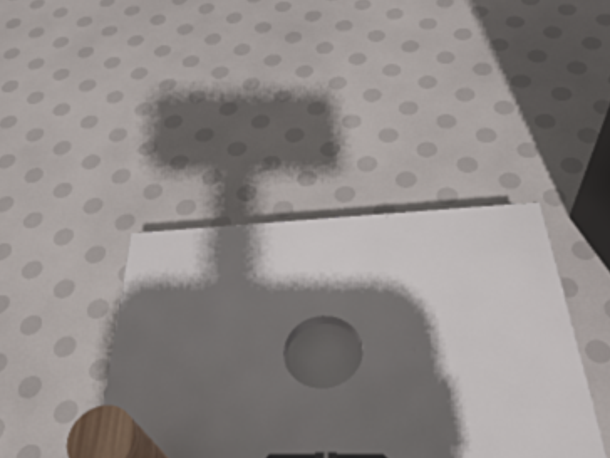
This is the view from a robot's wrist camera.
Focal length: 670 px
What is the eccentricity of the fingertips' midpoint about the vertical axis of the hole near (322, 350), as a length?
0.05 m.
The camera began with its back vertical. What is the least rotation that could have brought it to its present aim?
53°.
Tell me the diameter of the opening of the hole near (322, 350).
0.02 m.
